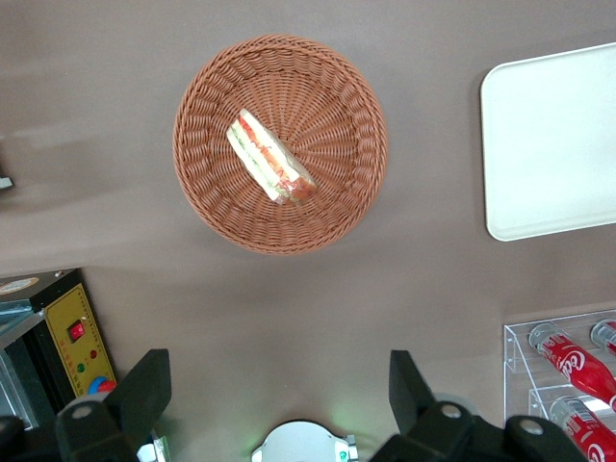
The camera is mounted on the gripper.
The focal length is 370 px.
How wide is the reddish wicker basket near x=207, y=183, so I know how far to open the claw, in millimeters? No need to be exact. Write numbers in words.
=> Two hundred eighty-nine millimetres.
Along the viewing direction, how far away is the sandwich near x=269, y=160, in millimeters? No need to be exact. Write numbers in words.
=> Four hundred sixty-four millimetres.
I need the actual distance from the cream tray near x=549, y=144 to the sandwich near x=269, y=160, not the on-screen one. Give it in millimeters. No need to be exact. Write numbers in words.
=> Four hundred twenty-three millimetres.
